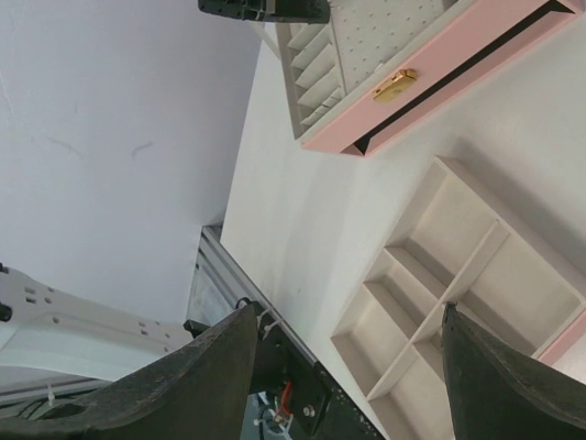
| axial distance tip to the beige six-compartment tray located at (463, 255) | 16cm. |
